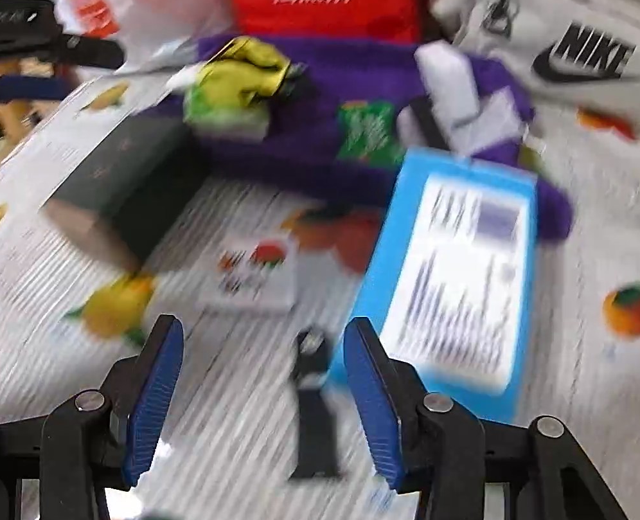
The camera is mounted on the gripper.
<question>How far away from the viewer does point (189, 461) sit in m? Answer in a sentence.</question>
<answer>The distance from the camera to point (189, 461) is 0.198 metres.</answer>
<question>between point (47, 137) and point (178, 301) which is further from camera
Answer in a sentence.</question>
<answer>Of point (47, 137) and point (178, 301), the one farther from the camera is point (47, 137).</answer>
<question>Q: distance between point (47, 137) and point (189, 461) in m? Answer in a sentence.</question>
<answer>The distance from point (47, 137) to point (189, 461) is 0.457 metres.</answer>
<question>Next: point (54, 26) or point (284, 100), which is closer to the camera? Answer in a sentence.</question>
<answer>Between point (54, 26) and point (284, 100), the one that comes first in depth is point (54, 26).</answer>
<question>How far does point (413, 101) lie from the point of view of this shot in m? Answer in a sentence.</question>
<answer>The distance from the camera to point (413, 101) is 0.352 metres.</answer>
